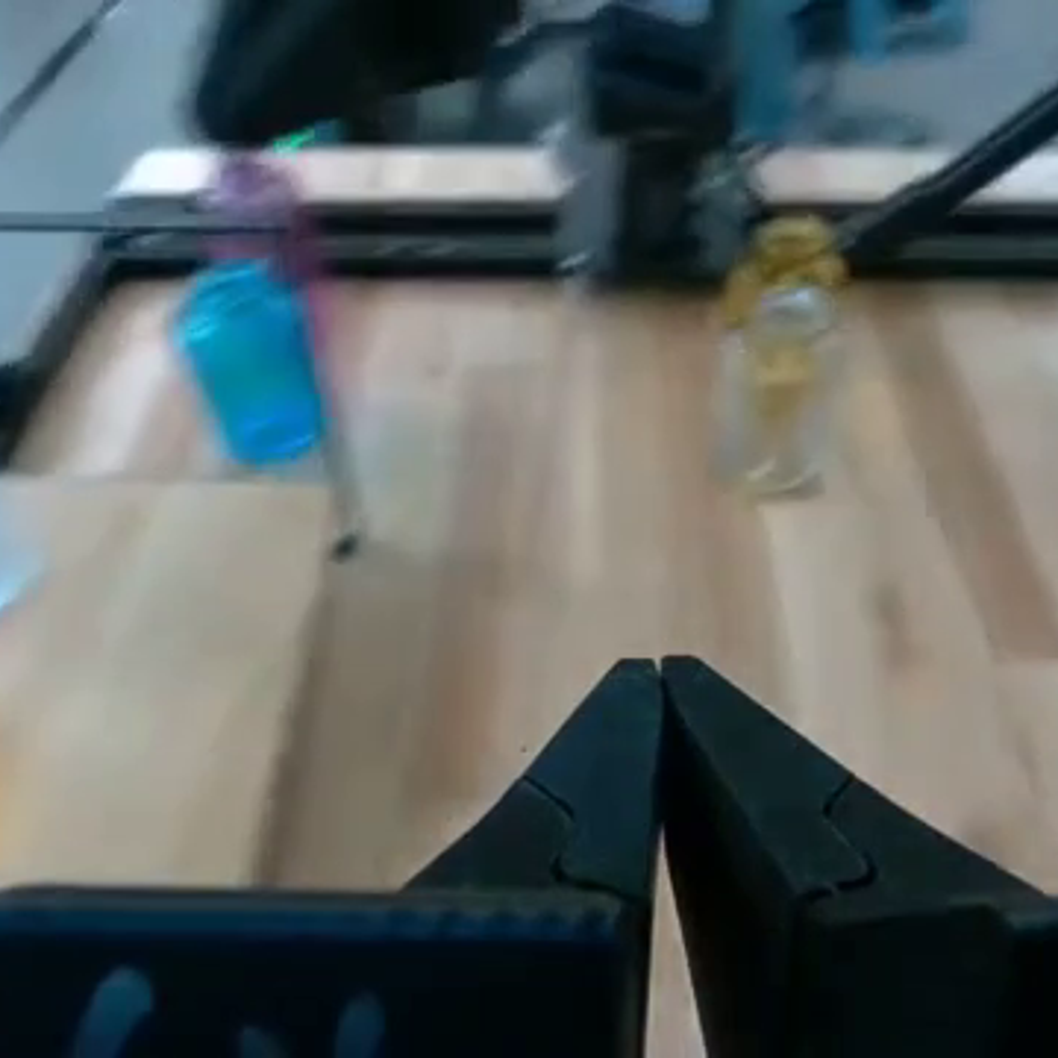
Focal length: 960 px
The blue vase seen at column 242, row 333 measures 58 mm across.
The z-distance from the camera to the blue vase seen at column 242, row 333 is 469 mm.
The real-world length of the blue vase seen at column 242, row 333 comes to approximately 105 mm.
